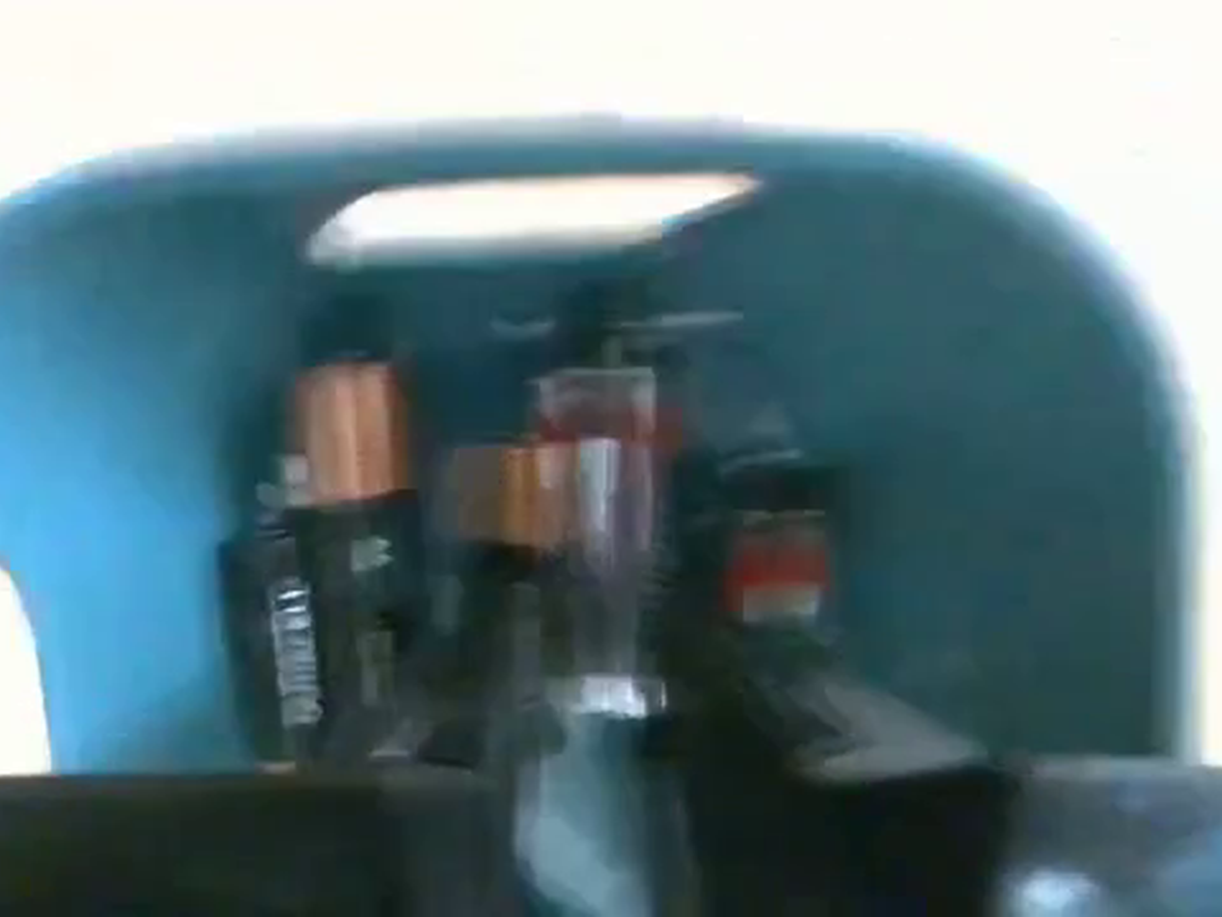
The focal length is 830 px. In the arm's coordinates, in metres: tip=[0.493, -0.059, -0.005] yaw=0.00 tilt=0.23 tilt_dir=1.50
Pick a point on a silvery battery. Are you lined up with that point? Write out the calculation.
Silvery battery: pixel (594, 635)
Going straight down, the gripper lands at: (589, 592)
Error right in the picture ≈ 0.001 m
Error up in the picture ≈ -0.006 m
Picture right, in the arm's axes = (cos(yaw), sin(yaw)) = (cos(0.00), sin(0.00)) = (1.000, 0.000)
Picture up, in the arm's axes = (-sin(yaw), cos(yaw)) = (0.000, 1.000)
Move = error right · picture right + error up · picture up = 0.001 · (1.000, 0.000) + (-0.006) · (0.000, 1.000) = (0.001, -0.006) m
Target = tip + move = (0.493, -0.059) + (0.001, -0.006) = (0.494, -0.065) m
Length of the move = √(0.001² + (-0.006)²) = 0.006 m
Lined up (within 0.02 m)? 0.006 < 0.02, so yes
